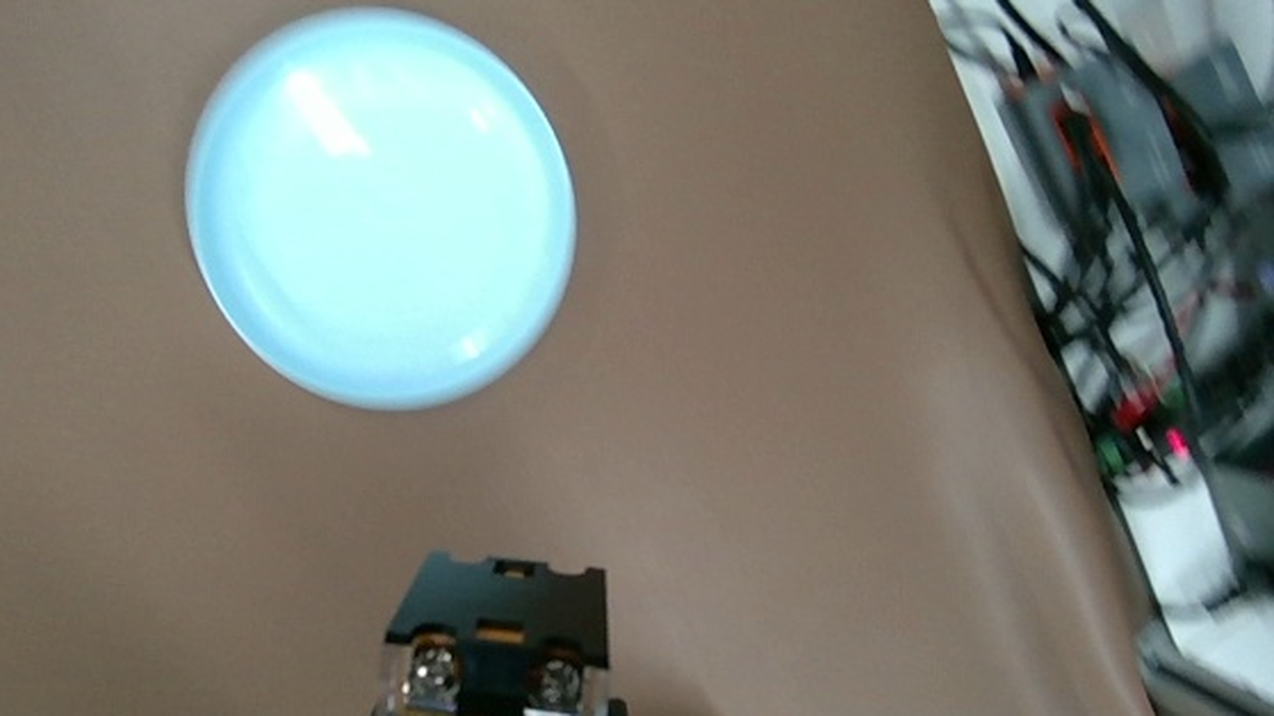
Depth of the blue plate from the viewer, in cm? 44.8 cm
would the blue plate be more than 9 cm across Yep
